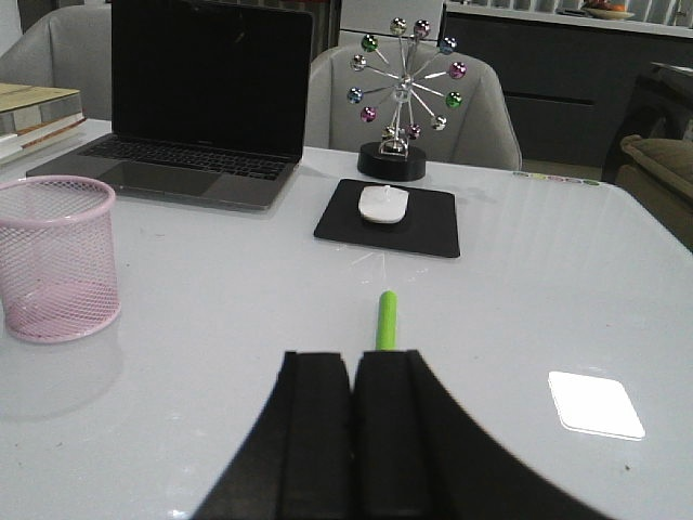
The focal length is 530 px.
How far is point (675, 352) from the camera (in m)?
0.456
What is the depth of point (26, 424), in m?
0.324
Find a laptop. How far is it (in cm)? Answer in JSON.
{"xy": [210, 75], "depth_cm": 79.5}
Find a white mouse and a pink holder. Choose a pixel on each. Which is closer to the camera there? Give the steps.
White mouse: pixel (381, 203), depth ~ 64.5 cm
Pink holder: pixel (59, 287), depth ~ 37.8 cm
Compare the depths: 37.8 < 64.5
Closer: pink holder
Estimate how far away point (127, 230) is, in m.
0.563
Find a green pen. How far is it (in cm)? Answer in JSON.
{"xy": [388, 298], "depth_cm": 46.3}
